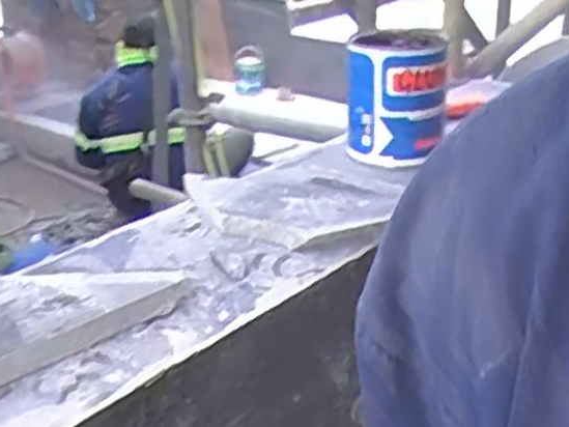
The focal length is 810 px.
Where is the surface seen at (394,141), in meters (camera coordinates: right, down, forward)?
(0.111, -0.073, 0.822)

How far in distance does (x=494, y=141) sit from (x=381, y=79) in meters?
0.57

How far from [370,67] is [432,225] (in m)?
0.59

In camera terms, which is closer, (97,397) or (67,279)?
(97,397)

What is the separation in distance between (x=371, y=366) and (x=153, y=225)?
0.49 meters

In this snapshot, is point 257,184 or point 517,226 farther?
point 257,184

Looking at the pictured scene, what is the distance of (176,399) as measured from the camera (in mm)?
552

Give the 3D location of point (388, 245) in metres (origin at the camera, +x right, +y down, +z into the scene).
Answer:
(0.036, 0.011, 0.283)

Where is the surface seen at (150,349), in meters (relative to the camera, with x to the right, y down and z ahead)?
(-0.092, 0.094, 0.563)

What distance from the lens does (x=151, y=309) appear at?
23.56 inches

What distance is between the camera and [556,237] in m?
0.23

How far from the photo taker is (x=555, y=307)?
23.0 centimetres

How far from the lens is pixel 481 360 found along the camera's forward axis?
0.25 meters

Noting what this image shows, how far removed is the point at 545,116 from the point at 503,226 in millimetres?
36

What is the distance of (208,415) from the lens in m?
0.58

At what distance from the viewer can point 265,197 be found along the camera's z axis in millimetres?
766

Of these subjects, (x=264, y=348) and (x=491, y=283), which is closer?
(x=491, y=283)

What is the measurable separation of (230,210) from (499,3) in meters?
2.05

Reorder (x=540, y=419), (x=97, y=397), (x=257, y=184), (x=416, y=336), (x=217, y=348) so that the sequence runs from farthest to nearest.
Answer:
(x=257, y=184) → (x=217, y=348) → (x=97, y=397) → (x=416, y=336) → (x=540, y=419)

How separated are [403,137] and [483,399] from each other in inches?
23.25

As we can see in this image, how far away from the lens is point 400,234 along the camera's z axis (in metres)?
0.28

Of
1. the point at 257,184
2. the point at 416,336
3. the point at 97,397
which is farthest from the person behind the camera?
the point at 257,184

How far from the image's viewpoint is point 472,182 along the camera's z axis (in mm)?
256
